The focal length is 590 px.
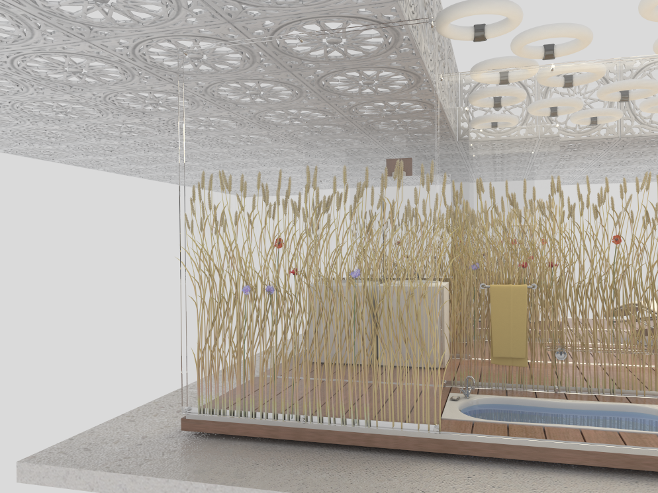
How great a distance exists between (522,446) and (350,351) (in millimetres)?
1185

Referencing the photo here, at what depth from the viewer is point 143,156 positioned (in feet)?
34.2

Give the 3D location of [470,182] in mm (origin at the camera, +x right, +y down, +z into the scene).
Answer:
(1160, -524, 4815)

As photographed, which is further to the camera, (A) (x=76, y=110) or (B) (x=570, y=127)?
(A) (x=76, y=110)

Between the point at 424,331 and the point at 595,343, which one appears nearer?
the point at 424,331

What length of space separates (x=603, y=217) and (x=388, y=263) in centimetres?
194

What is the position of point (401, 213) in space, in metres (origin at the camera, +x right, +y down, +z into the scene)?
(0.46, -0.21, 3.72)

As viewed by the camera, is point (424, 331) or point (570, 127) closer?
point (424, 331)

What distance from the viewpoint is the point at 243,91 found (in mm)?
4020

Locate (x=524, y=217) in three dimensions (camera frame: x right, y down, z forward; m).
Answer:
(1.57, -0.23, 4.70)

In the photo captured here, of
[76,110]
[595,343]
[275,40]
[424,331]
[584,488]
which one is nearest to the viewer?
[584,488]

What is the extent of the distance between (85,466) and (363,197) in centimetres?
242

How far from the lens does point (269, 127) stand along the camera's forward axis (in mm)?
3969

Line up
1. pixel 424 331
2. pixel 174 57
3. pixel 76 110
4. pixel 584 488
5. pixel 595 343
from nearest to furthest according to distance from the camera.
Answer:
pixel 584 488 < pixel 424 331 < pixel 595 343 < pixel 174 57 < pixel 76 110

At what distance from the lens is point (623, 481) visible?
10.9 ft

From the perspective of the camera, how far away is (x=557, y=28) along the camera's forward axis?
200 inches

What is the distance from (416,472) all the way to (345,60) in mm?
2611

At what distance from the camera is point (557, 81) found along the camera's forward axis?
462 centimetres

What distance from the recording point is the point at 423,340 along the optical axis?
368cm

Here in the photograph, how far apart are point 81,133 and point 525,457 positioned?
716 cm

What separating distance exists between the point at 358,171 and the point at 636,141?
7.46 ft

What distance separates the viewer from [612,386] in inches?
178

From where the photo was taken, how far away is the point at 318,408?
12.7 ft
